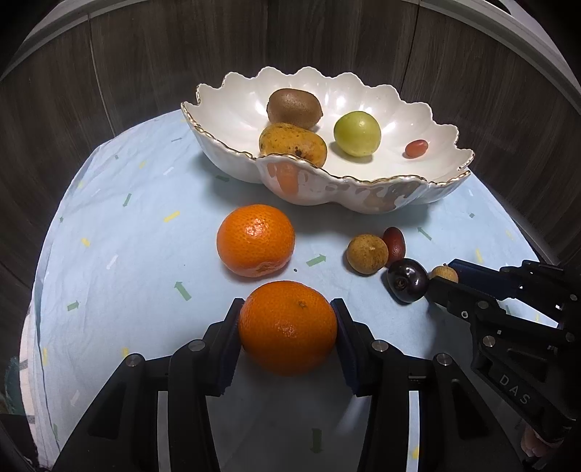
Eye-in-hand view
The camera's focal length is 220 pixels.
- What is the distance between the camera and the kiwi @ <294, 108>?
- 7.9 inches
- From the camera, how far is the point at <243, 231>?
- 4.4 inches
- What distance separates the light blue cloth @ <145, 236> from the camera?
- 5.8 inches
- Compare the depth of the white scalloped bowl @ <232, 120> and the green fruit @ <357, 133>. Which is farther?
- the white scalloped bowl
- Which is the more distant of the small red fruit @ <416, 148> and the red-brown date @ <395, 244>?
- the small red fruit
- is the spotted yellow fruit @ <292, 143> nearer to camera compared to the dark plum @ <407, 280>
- nope
